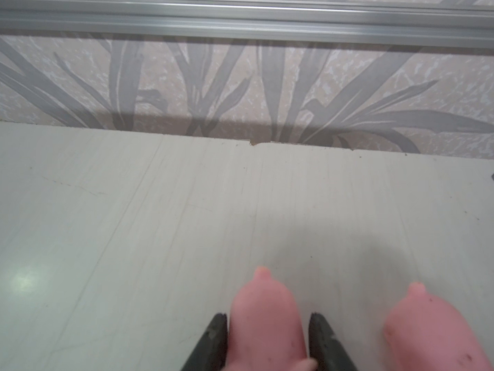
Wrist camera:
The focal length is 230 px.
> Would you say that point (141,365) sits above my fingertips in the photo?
No.
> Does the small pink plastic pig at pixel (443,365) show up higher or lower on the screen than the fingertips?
In the photo, the small pink plastic pig at pixel (443,365) appears lower than the fingertips.
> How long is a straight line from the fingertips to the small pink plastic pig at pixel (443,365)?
The gap is 6.3 centimetres.
